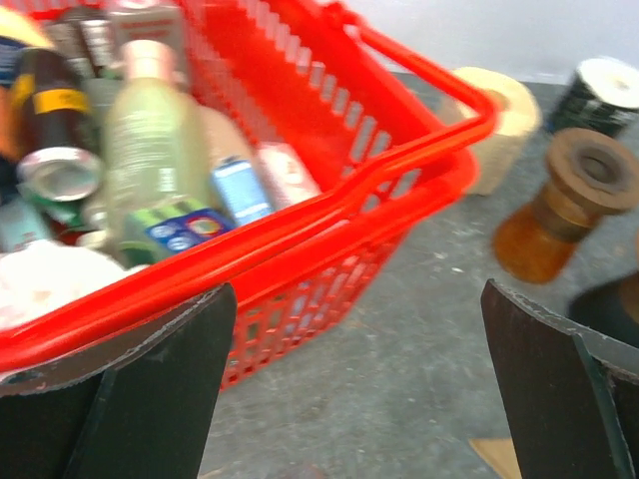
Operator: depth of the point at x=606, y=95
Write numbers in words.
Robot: Fifty-two centimetres.
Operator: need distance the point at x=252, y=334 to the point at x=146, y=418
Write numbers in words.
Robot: Eighteen centimetres.
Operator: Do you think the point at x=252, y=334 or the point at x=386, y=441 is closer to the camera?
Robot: The point at x=252, y=334.
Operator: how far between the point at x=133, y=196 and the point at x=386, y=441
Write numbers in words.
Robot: Thirty centimetres.
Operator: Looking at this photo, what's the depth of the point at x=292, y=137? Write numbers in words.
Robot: Thirty-nine centimetres.
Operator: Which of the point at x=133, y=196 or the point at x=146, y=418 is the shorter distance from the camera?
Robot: The point at x=146, y=418.
